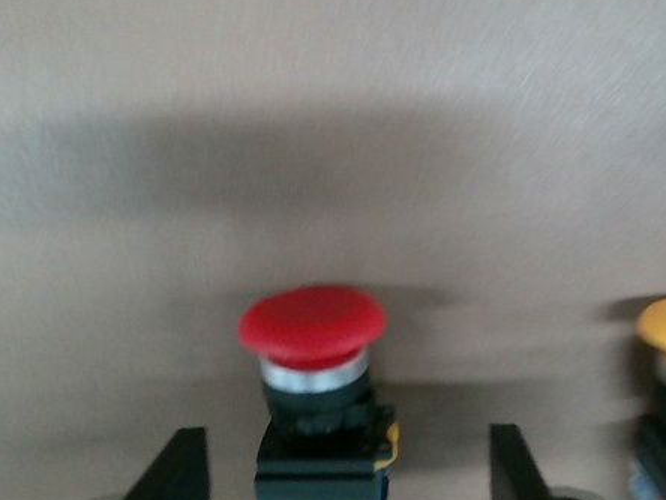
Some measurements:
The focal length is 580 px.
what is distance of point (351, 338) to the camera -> 0.150 metres
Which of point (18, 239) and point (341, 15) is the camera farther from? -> point (18, 239)
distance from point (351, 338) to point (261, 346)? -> 0.023 metres
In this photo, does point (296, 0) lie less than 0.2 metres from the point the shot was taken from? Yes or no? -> yes
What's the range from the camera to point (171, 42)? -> 0.163 metres
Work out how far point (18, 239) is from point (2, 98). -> 0.041 metres
